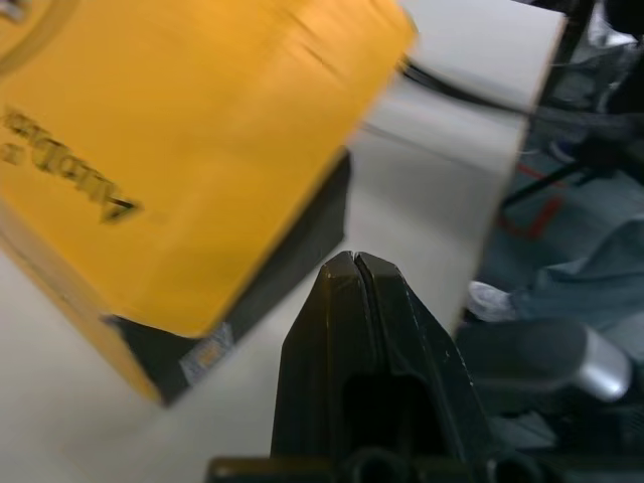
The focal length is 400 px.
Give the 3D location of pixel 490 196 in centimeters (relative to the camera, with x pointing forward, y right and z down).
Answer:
(28.2, 12.0, -3.3)

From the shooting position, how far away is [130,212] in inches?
4.00

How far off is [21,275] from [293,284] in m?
0.134

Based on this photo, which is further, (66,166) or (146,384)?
(146,384)

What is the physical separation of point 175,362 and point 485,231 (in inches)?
8.01

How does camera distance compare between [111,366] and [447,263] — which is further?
[447,263]

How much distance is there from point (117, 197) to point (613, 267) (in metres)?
1.072

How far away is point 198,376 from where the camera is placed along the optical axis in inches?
6.78

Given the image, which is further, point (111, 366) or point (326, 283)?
point (111, 366)

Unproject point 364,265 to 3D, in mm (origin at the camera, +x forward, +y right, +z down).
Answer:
(80, 9, 4)

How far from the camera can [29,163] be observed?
0.370 ft

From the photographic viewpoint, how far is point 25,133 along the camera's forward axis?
11.4 cm

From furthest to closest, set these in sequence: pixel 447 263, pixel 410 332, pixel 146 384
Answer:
pixel 447 263
pixel 146 384
pixel 410 332

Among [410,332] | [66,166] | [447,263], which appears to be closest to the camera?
[410,332]

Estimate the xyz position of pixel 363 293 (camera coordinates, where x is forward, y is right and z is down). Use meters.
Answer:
(0.072, 0.008, 0.009)

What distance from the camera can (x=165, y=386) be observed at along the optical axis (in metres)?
0.154

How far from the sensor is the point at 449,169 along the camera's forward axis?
0.966 feet

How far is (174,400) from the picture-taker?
0.550 feet

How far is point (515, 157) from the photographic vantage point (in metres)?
0.313

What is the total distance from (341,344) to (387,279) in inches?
0.71

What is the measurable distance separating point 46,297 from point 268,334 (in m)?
0.106

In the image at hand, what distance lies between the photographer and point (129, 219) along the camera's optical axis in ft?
0.333

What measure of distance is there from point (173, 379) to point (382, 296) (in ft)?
0.388
